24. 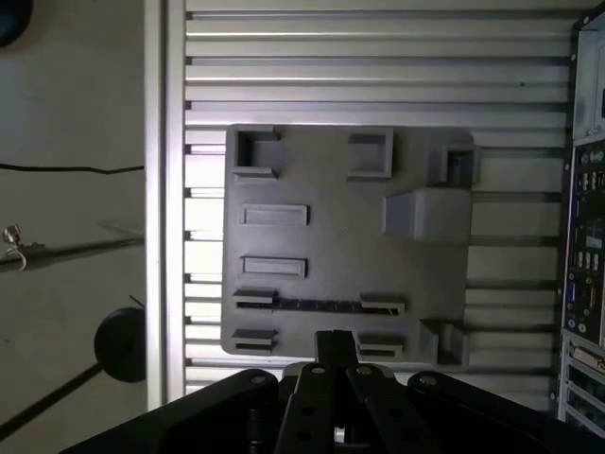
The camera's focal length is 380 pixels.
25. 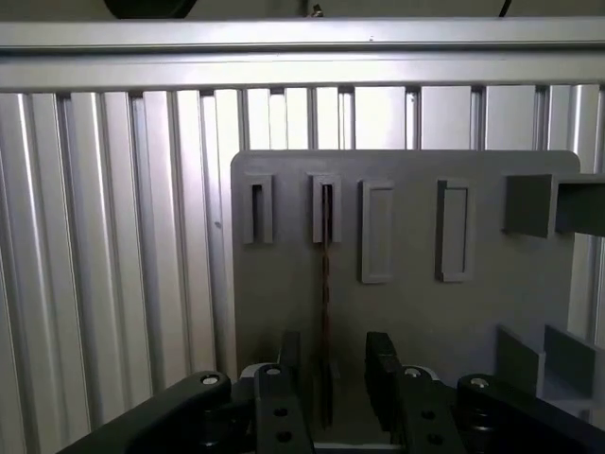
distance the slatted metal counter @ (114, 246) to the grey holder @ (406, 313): 17.7cm
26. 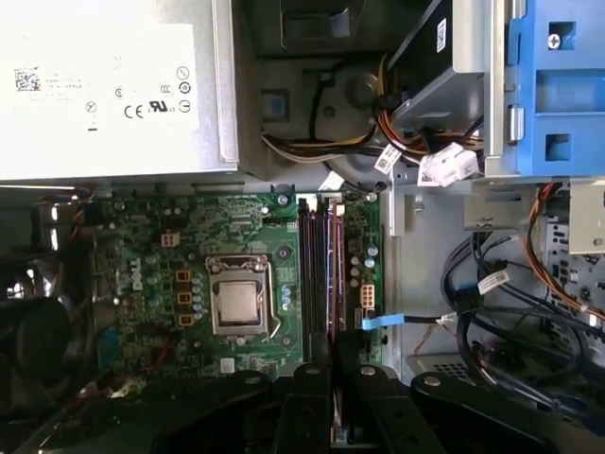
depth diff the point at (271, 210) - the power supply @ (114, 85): 15.0cm
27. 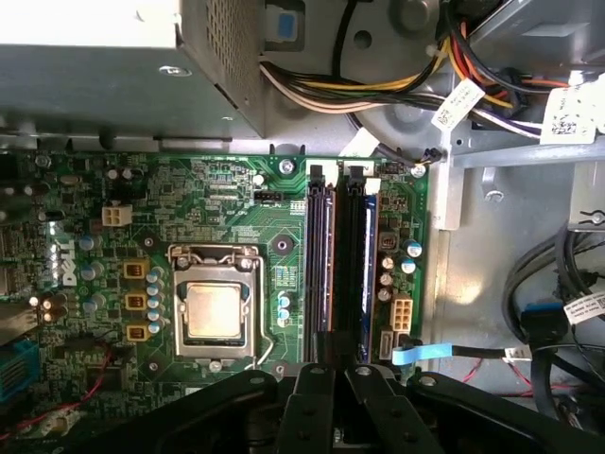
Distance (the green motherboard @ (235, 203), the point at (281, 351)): 9.0cm
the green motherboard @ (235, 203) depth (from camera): 20.6cm
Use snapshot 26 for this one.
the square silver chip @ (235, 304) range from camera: 30.6cm
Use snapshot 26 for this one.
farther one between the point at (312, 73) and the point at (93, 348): the point at (312, 73)
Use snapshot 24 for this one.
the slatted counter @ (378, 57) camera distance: 32.7cm
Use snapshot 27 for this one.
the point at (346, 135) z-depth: 21.0cm
